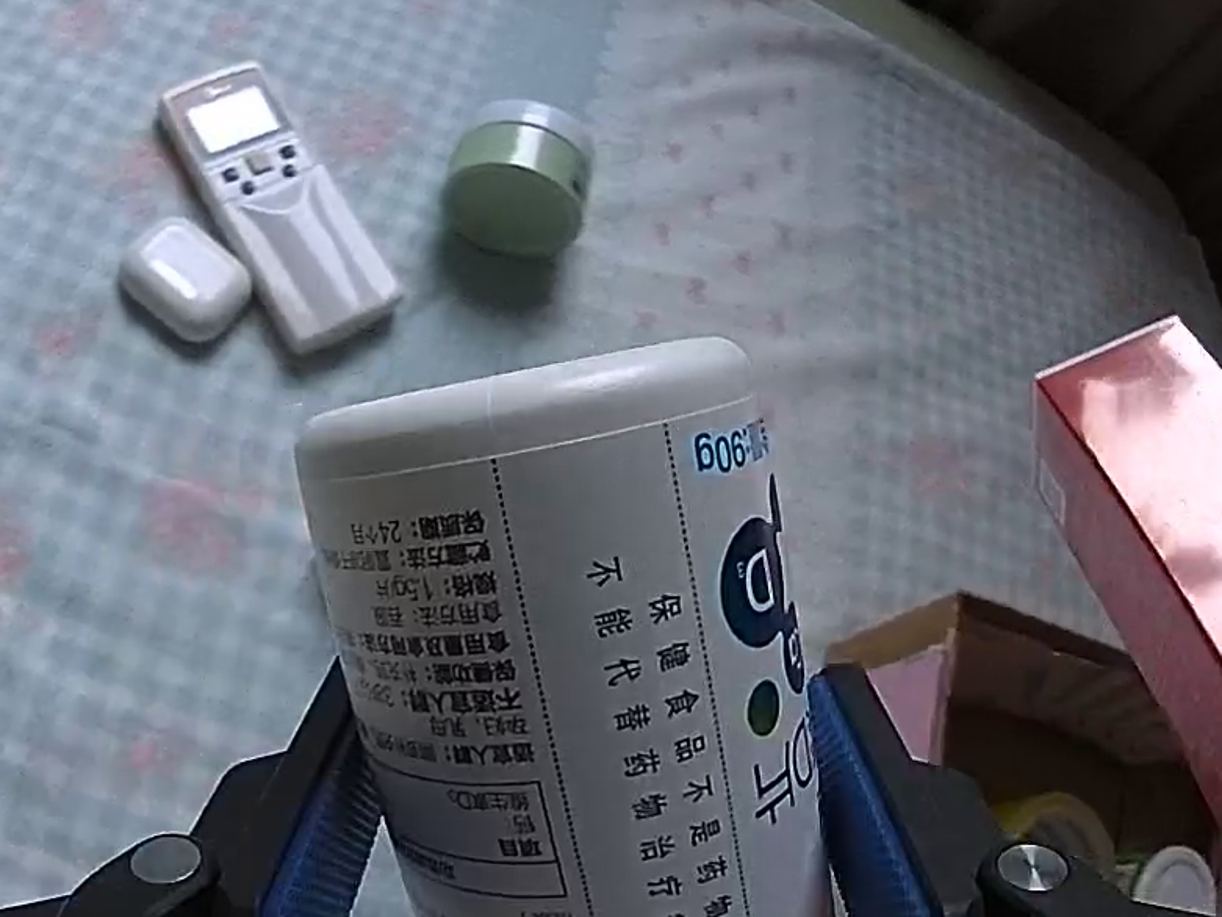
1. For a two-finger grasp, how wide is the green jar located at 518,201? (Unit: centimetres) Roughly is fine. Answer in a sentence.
From the image, the width of the green jar located at 518,201 is estimated at 7 centimetres.
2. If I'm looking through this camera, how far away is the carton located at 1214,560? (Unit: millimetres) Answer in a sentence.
In camera coordinates, the carton located at 1214,560 has a depth of 156 millimetres.
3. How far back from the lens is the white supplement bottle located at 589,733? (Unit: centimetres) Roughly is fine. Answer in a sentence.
The white supplement bottle located at 589,733 sits 8 centimetres from the camera.
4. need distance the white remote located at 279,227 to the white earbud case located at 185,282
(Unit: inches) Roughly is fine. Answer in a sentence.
Going straight from the white remote located at 279,227 to the white earbud case located at 185,282 covers 2 inches.
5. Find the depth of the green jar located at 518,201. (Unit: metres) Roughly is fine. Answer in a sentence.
The range from the camera to the green jar located at 518,201 is 0.43 metres.
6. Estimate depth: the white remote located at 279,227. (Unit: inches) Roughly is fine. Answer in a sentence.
Looking through the camera, the white remote located at 279,227 is about 16 inches away.
